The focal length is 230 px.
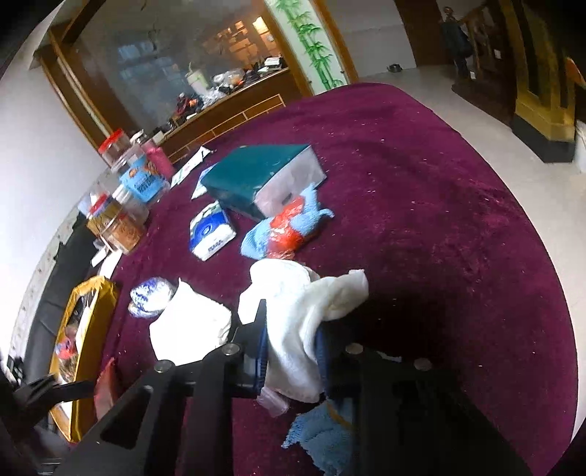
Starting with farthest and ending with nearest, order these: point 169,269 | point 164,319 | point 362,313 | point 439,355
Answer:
point 169,269 → point 164,319 → point 362,313 → point 439,355

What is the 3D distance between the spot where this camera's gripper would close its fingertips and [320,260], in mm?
63

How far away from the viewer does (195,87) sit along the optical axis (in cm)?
99.4

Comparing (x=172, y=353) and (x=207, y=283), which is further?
(x=207, y=283)

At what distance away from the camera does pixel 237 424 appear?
11.9 cm

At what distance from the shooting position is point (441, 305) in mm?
118

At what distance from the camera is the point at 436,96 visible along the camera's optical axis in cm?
174.7

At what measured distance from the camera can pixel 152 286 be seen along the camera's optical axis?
0.756 ft

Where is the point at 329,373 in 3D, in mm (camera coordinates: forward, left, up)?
(68, -13, -44)

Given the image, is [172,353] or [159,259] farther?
[159,259]

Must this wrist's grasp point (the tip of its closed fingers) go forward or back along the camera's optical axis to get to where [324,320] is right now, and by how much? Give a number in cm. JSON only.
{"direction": "back", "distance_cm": 2.9}

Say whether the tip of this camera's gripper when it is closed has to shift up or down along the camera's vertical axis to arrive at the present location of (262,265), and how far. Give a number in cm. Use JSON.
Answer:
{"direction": "up", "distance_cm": 2.5}

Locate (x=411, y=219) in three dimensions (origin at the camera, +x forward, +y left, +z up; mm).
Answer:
(168, -99, 22)

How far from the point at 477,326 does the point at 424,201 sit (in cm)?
11.6

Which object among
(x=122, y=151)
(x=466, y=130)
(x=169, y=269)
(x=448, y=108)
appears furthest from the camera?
(x=448, y=108)

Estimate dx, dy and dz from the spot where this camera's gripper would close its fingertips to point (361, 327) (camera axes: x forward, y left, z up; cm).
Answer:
(0.5, -4.3, -1.6)

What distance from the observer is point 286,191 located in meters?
0.214

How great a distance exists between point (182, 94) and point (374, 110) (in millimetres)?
1276

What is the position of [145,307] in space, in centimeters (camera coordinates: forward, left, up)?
(21.7, 17.2, -7.2)

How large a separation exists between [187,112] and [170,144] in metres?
0.214

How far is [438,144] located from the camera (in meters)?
0.205

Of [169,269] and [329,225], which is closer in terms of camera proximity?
[329,225]

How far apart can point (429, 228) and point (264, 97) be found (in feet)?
3.552

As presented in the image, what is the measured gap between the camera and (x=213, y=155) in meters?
0.507

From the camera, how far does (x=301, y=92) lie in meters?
0.919

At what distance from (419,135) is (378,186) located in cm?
11.6

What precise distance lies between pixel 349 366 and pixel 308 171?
0.195 m
